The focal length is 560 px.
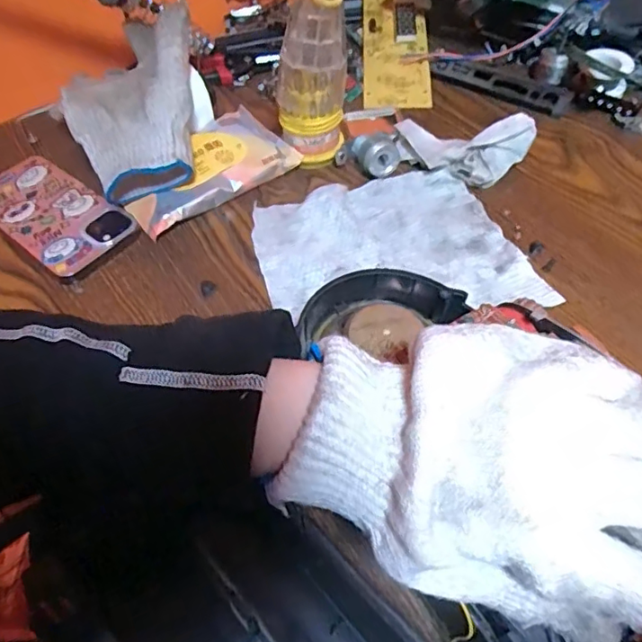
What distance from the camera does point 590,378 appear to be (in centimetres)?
20.2

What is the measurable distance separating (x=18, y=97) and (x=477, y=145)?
1.595ft

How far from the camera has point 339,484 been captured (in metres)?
0.203

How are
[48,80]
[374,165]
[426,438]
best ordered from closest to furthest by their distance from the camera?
1. [426,438]
2. [374,165]
3. [48,80]

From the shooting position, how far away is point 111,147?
38.4 cm

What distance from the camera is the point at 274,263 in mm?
382

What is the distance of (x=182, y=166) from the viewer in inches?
15.35

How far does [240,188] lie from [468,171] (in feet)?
0.564

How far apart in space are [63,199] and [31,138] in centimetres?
12.1

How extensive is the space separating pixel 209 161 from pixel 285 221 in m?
0.079

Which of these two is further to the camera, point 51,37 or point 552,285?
point 51,37

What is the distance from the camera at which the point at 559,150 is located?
0.448m

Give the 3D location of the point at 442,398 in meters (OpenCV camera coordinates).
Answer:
(0.041, 0.026, 0.193)

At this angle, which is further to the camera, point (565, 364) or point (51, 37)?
point (51, 37)

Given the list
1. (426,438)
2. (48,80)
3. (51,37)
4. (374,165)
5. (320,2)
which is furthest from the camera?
(48,80)

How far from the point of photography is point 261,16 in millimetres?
549

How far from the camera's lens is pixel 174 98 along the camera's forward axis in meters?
0.395

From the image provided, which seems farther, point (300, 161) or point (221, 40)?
point (221, 40)

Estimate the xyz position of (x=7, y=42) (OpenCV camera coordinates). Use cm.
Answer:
(-28.7, -25.5, 48.1)

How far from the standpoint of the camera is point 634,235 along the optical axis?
400 mm

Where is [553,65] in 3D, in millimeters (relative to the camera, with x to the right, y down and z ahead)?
(199, -221, 491)

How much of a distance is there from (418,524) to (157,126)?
326 millimetres

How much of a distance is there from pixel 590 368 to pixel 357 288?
138 millimetres
